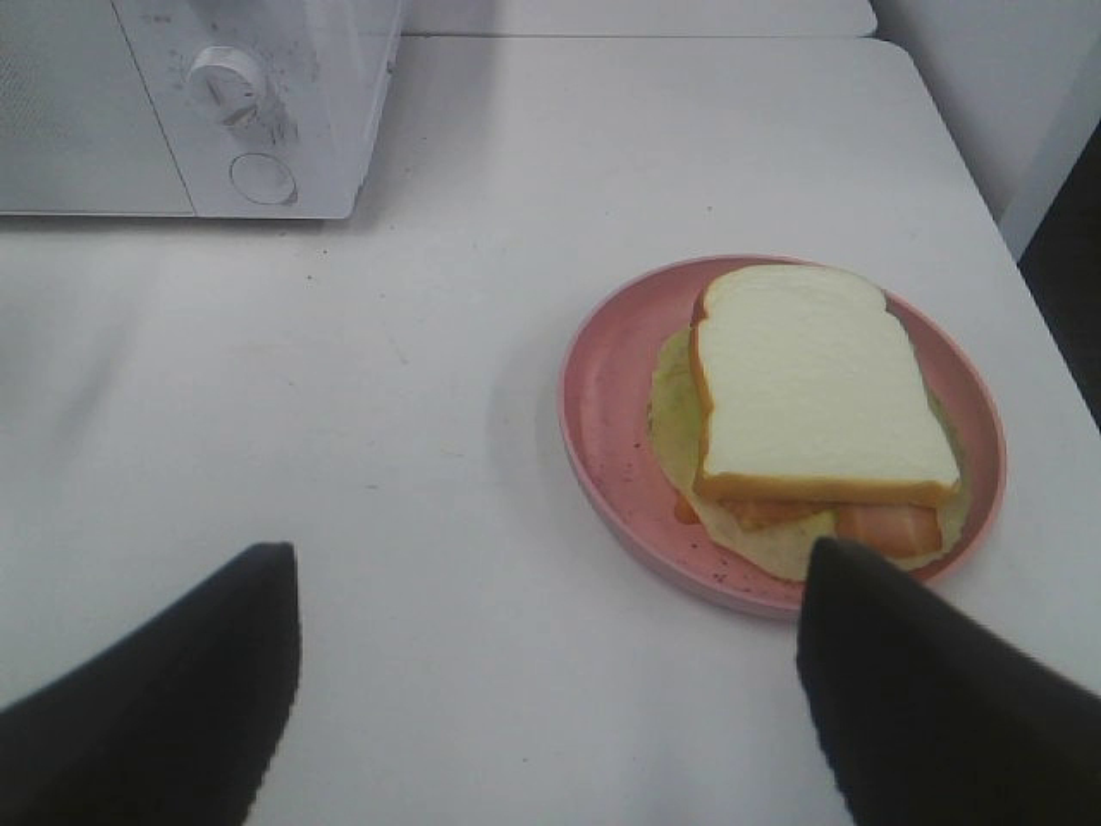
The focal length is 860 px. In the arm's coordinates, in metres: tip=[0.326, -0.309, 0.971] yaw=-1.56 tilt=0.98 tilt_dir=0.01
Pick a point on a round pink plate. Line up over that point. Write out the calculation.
Round pink plate: at (606, 415)
Going straight down, the gripper lands: below the picture
Offset right in the picture ~ 0.036 m
Offset up in the picture ~ 0.191 m
Picture right, in the arm's axes = (cos(yaw), sin(yaw)) = (cos(-1.56), sin(-1.56)) = (0.011, -1.000)
Picture up, in the arm's axes = (-sin(yaw), cos(yaw)) = (1.000, 0.011)
Move = offset right * picture right + offset up * picture up = 0.036 * (0.011, -1.000) + 0.191 * (1.000, 0.011) = (0.191, -0.034) m
New position = tip + move = (0.326, -0.309) + (0.191, -0.034) = (0.517, -0.343) m
Distance to move = sqrt(0.191**2 + (-0.034)**2) = 0.194 m
Already lined up (within 0.02 m)? 0.194 >= 0.02, so no
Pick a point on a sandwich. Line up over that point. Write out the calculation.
Sandwich: at (824, 401)
Going straight down, the gripper lands: below the picture
Offset right in the picture ~ 0.129 m
Offset up in the picture ~ 0.170 m
Picture right, in the arm's axes = (cos(yaw), sin(yaw)) = (cos(-1.56), sin(-1.56)) = (0.011, -1.000)
Picture up, in the arm's axes = (-sin(yaw), cos(yaw)) = (1.000, 0.011)
Move = offset right * picture right + offset up * picture up = 0.129 * (0.011, -1.000) + 0.170 * (1.000, 0.011) = (0.171, -0.127) m
New position = tip + move = (0.326, -0.309) + (0.171, -0.127) = (0.497, -0.436) m
Distance to move = sqrt(0.171**2 + (-0.127)**2) = 0.213 m
Already lined up (within 0.02 m)? 0.213 >= 0.02, so no
